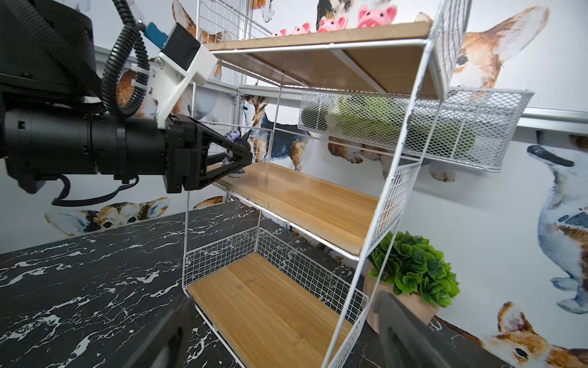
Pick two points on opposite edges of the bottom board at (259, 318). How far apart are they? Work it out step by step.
True span: about 18.2 cm
Edge pixels: (235, 351), (290, 278)
Apparent span = sqrt((290 - 235)^2 + (351 - 278)^2) = 91 px
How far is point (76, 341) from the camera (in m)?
0.308
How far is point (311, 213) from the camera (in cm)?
23.4
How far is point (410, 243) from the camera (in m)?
0.369
